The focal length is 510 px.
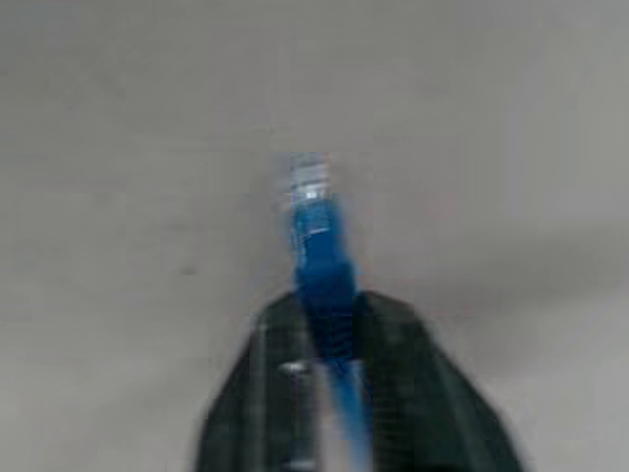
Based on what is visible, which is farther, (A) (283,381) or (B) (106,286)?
(B) (106,286)

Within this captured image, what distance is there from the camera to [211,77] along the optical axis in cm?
9.4

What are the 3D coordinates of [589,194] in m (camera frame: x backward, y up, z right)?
(-0.116, 0.009, 0.061)

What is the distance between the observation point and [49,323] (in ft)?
0.32

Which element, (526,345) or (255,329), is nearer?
(255,329)

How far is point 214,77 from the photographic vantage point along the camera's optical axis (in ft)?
0.31

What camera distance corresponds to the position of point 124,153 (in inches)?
3.63

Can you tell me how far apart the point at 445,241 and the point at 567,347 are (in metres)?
0.04

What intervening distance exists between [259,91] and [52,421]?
77mm

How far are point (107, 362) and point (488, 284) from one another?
81mm

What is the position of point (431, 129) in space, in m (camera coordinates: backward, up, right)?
(-0.105, 0.022, 0.024)

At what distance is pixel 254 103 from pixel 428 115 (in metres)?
0.04

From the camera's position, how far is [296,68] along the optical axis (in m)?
0.10

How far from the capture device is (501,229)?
11.1cm

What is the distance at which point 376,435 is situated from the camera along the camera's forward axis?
8.1cm

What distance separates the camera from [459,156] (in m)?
0.11

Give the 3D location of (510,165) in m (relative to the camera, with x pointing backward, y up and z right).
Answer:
(-0.110, 0.015, 0.041)

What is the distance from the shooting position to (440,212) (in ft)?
0.35

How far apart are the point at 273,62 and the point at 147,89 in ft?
0.08

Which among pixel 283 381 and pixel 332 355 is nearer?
pixel 283 381

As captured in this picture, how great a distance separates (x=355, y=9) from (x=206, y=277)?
0.193 ft
